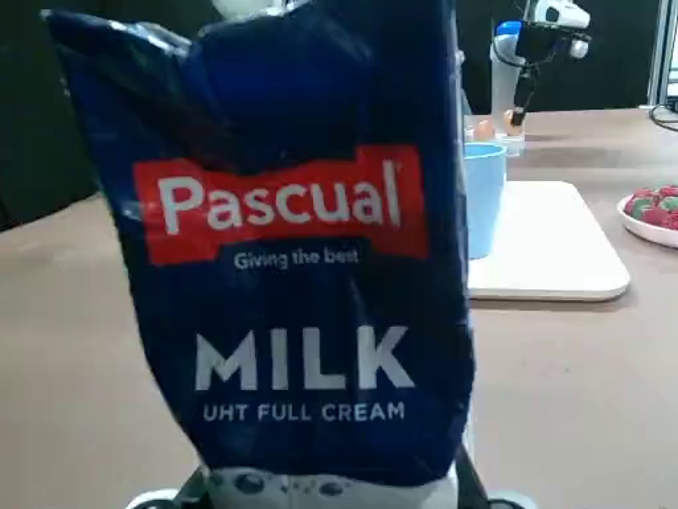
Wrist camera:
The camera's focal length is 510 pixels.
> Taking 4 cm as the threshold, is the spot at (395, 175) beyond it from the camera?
Yes
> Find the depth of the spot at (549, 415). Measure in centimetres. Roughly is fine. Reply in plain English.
Looking through the camera, the spot at (549, 415) is about 28 cm away.
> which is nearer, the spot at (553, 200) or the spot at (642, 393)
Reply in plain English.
For the spot at (553, 200) versus the spot at (642, 393), closer to the camera is the spot at (642, 393).
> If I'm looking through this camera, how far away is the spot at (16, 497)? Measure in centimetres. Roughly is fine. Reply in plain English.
Measured from the camera, the spot at (16, 497) is 27 cm away.
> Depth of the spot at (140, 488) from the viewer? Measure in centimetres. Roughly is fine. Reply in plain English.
The range from the camera to the spot at (140, 488) is 27 cm.
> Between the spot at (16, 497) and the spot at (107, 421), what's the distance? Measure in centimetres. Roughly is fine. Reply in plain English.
The real-world distance between the spot at (16, 497) and the spot at (107, 421) is approximately 6 cm.
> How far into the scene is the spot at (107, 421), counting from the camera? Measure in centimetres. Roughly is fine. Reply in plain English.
As far as I can tell, the spot at (107, 421) is 33 cm from the camera.
